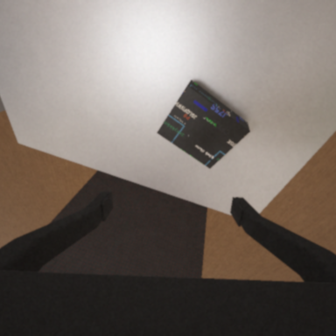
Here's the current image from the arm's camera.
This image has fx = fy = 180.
<question>Lining up with the box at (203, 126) — what's the left/right and up/down move for the gripper (millimeters)? Leave out the unit. Positive means right and down.</question>
<answer>(+42, -51)</answer>
<question>how far forward must the claw go to be level with the box
Give it in millimeters. Leave out the unit.</question>
<answer>113</answer>
